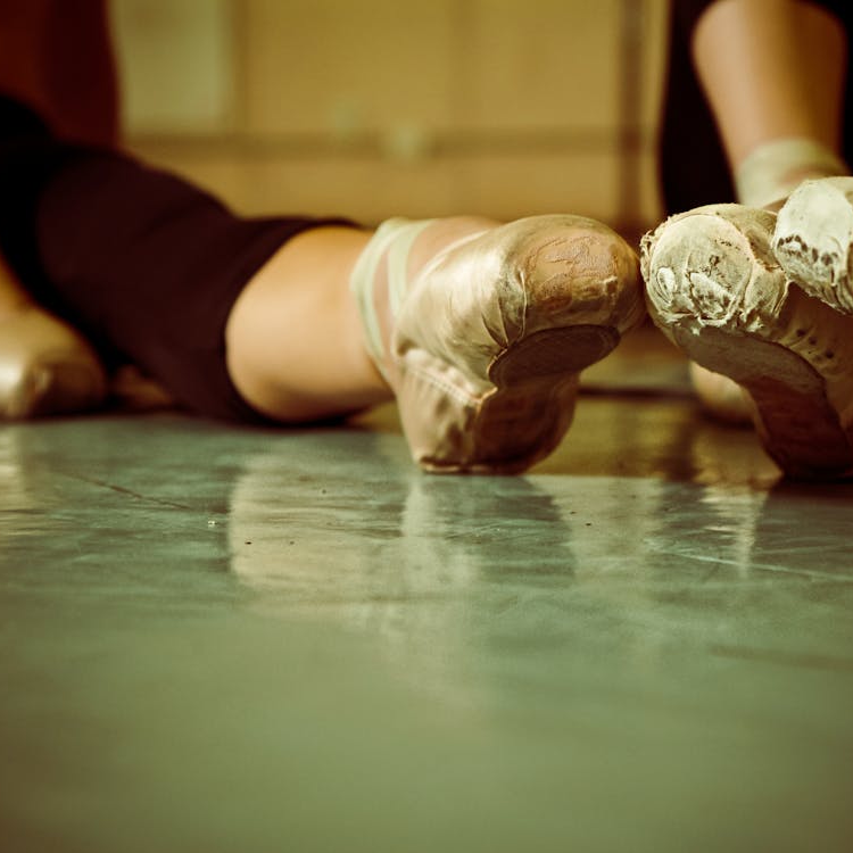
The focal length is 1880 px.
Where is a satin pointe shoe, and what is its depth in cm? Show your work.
Pixel: (495, 334)
Opposite edges: (397, 398), (628, 245)
Size in pixels = √((628 - 397)² + (398 - 245)²) = 277 px
Actual size ≈ 15.1 cm
Distance = focal length × actual size / size in pixels = 1880 × 15.1 / 277 = 102.5 cm
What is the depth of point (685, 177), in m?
1.506
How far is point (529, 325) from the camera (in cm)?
97.6
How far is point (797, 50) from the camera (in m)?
1.245
